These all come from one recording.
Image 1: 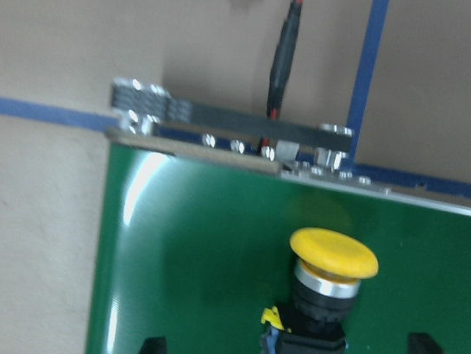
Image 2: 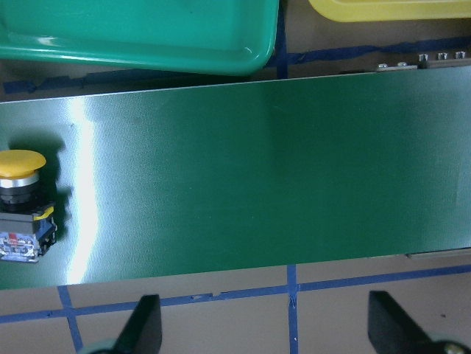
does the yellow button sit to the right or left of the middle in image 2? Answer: left
